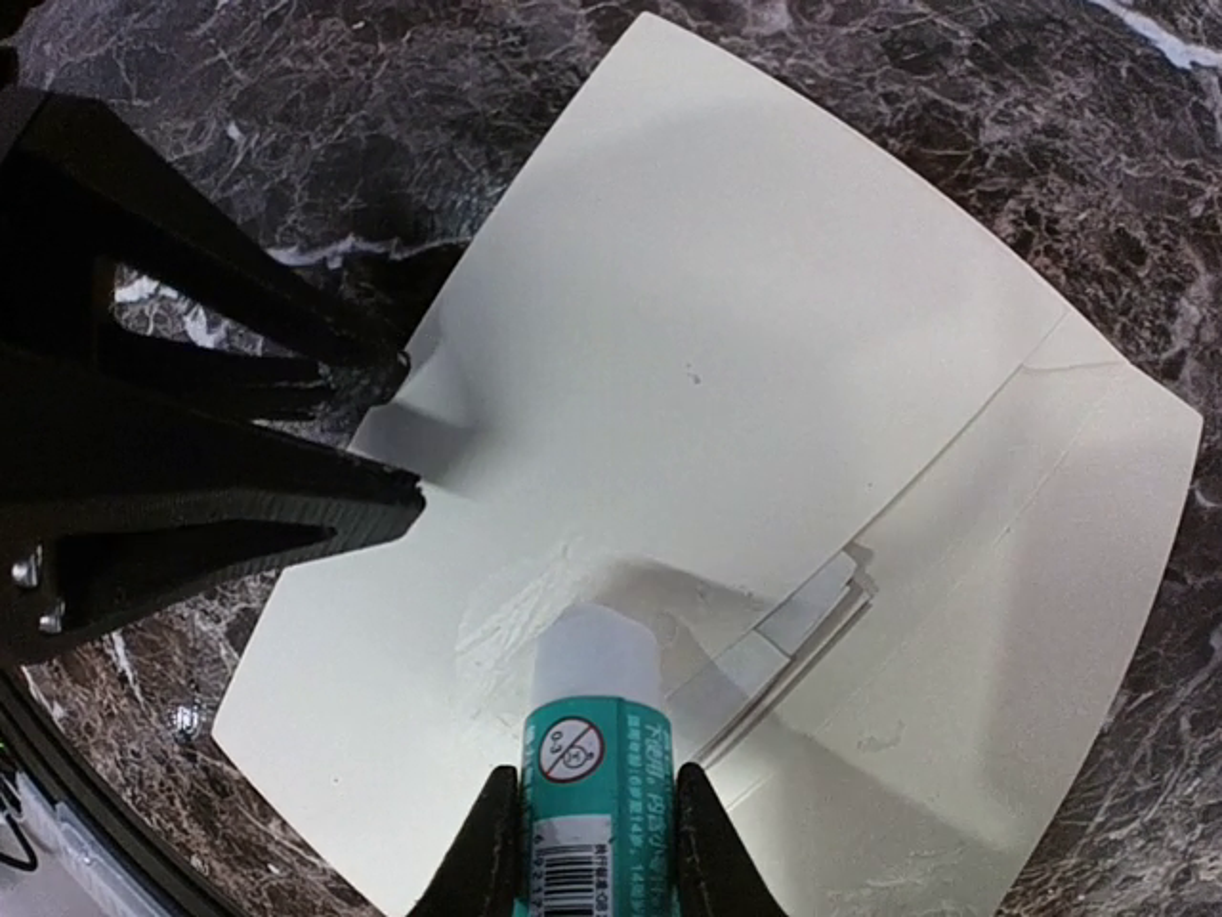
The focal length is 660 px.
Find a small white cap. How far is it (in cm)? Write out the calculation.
Location: (596, 654)
Edges: (538, 655), (660, 657)
Size in the image = √((660 − 538)² + (657 − 655)²) = 122 px
Physical size ≈ 1.9 cm
Distance = focal length × physical size ÷ size in the image = 660 × 1.9 ÷ 122 = 10.3 cm
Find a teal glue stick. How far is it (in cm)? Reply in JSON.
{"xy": [596, 744], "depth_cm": 8.3}
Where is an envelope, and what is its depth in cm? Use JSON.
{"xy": [722, 358], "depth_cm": 10.9}
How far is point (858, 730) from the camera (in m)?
0.11
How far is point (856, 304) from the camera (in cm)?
10.2
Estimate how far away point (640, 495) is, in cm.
11.6
